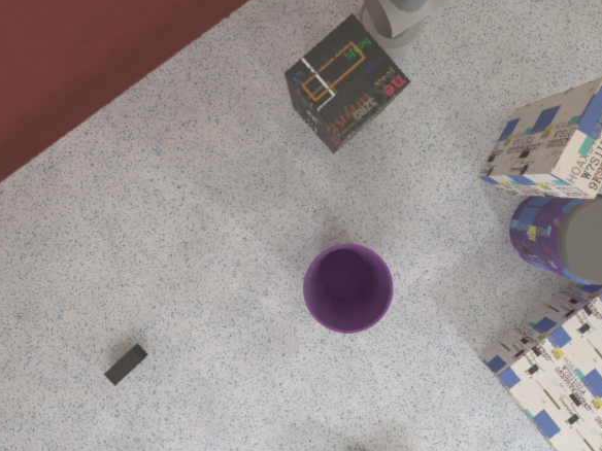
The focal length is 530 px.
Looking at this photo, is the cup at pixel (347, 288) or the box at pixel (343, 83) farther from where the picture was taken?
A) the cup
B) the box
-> A)
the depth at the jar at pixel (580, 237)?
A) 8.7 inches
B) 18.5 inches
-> B)
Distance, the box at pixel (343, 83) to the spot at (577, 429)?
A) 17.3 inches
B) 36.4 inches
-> A)
